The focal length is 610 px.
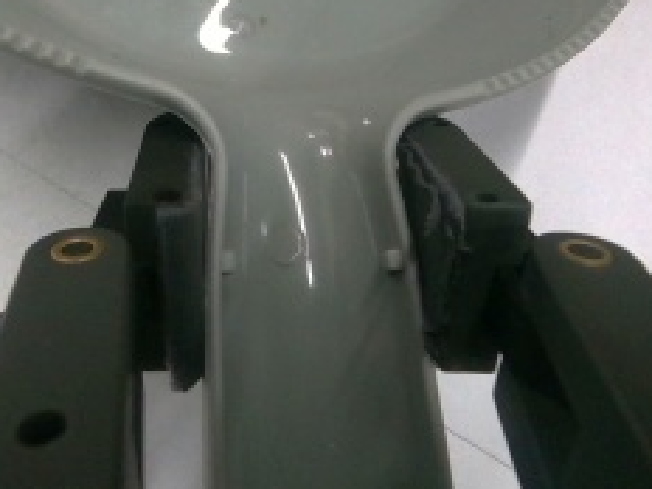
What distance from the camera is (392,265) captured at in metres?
0.093

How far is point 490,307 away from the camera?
8.7 centimetres

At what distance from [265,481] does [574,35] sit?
0.090 meters

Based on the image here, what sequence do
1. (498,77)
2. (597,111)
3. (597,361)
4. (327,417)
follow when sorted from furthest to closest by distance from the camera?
1. (597,111)
2. (498,77)
3. (327,417)
4. (597,361)

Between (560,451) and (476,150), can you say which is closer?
(560,451)

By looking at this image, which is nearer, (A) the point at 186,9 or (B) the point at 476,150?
(B) the point at 476,150

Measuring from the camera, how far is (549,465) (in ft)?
0.246

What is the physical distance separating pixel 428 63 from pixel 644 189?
2.83 inches

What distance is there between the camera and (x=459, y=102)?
10.5 cm

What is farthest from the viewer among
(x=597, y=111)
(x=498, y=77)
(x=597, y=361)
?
(x=597, y=111)

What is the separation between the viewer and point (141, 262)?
0.079m

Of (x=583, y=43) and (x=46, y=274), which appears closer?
(x=46, y=274)

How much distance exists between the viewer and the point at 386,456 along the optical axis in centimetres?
8.4

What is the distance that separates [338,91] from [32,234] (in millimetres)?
65

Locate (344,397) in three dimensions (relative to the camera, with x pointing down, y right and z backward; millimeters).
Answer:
(21, 2, -86)

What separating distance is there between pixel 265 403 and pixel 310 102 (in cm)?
5.2

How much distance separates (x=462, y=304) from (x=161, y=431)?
0.061 m

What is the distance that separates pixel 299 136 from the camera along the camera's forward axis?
100 mm

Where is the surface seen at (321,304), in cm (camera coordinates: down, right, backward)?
(0.9, -0.1, -9.0)

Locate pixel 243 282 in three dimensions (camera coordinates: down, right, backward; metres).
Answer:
(0.006, -0.012, -0.090)

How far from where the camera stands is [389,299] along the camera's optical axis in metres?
0.092

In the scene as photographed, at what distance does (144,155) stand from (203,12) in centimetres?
4.7

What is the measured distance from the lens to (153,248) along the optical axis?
7.8cm
